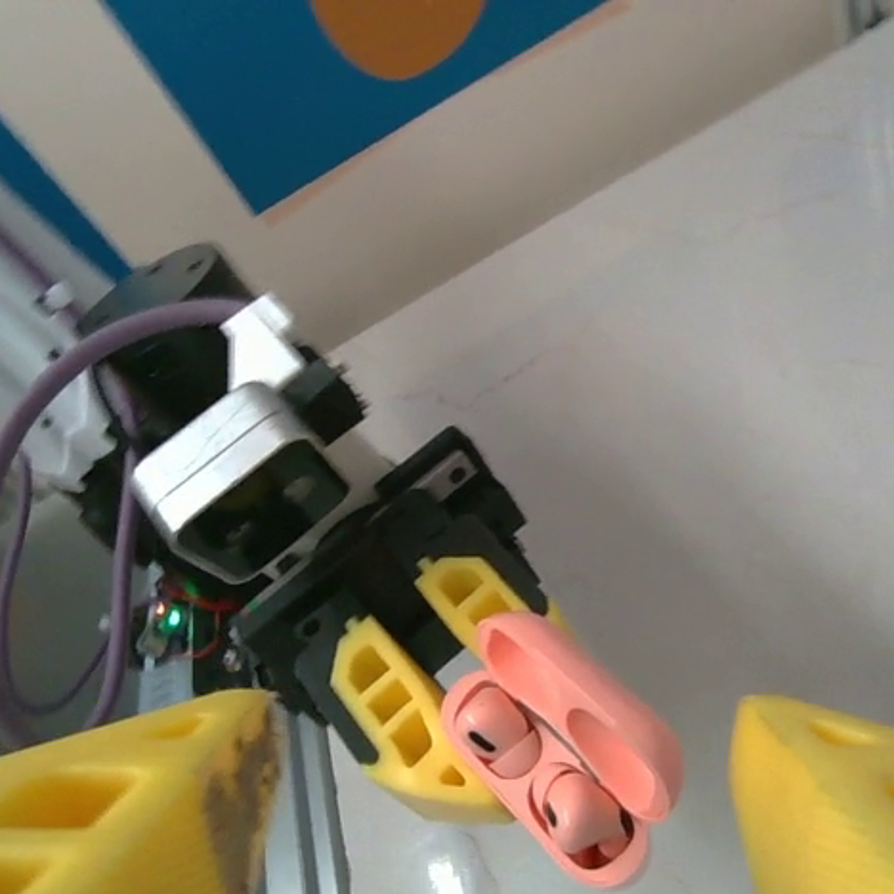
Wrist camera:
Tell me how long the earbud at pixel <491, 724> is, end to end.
Approximately 2.1 centimeters
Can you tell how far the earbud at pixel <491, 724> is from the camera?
Approximately 17.5 centimeters
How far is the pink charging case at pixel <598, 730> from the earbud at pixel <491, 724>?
Approximately 2.6 centimeters
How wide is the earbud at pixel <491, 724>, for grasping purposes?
Approximately 1.4 centimeters
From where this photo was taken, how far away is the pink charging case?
Approximately 16.5 centimeters
